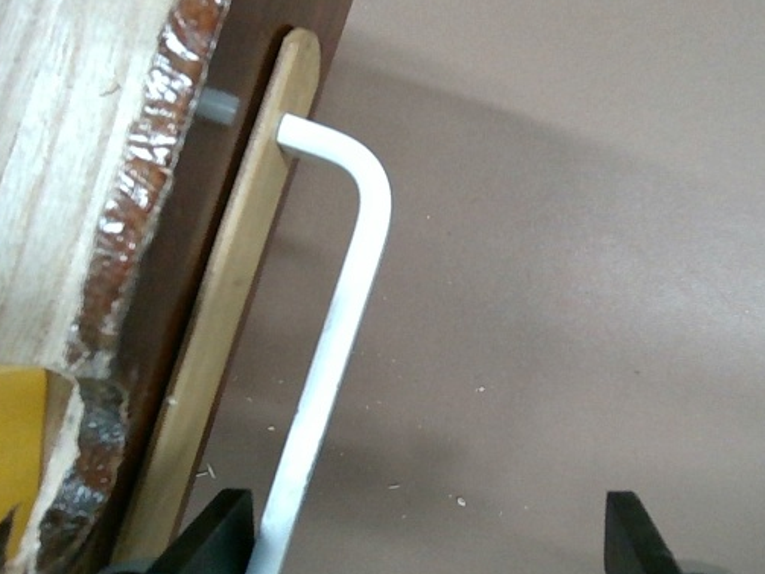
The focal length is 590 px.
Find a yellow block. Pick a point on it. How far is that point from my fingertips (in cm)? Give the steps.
Where the fingertips would meet: pixel (431, 521), depth ≈ 16.4 cm
Yellow block: pixel (9, 392), depth ≈ 11.4 cm
Ahead = object depth - fingertip depth = 11.4 - 16.4 = -5.0 cm
Right of the fingertips ≈ -7.9 cm
Down from the fingertips ≈ -4.4 cm
Total distance = √(ahead² + right² + down²) = √((-5.0)² + (-7.9)² + (-4.4)²) = 10.3 cm
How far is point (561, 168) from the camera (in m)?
0.287
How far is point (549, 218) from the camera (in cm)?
28.6
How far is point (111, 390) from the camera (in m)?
0.110
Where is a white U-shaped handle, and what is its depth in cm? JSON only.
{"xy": [300, 136], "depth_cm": 14.2}
